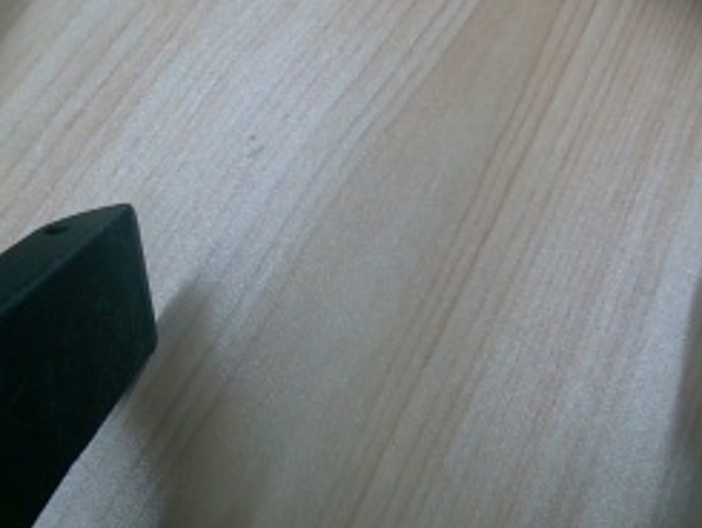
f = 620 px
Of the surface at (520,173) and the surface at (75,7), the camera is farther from the surface at (75,7).
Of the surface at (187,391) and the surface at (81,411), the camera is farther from the surface at (187,391).
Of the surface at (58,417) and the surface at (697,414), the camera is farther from the surface at (697,414).
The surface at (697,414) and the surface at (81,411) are eight centimetres apart.
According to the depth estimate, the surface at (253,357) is ten centimetres from the camera.
